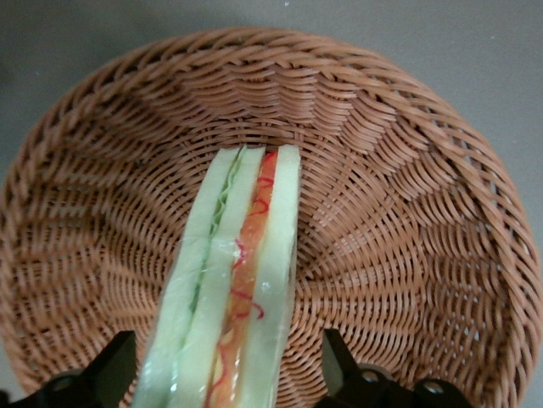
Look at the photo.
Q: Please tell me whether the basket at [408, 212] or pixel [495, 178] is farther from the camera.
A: basket at [408, 212]
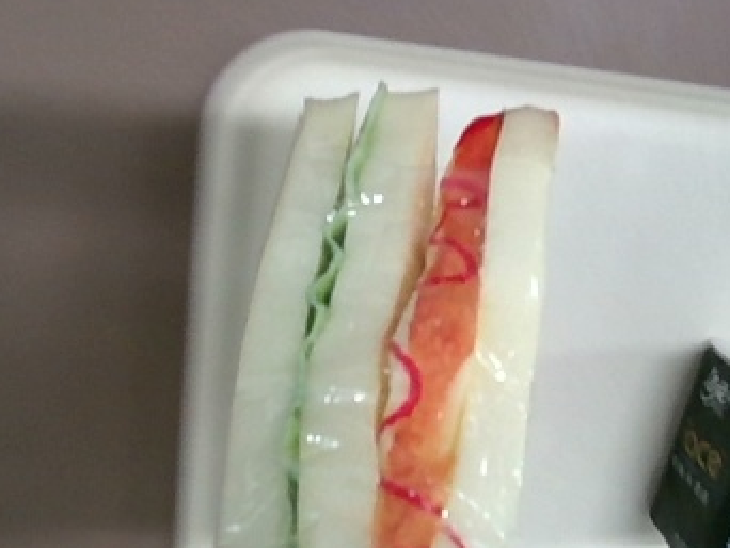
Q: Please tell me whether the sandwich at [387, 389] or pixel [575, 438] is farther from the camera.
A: pixel [575, 438]
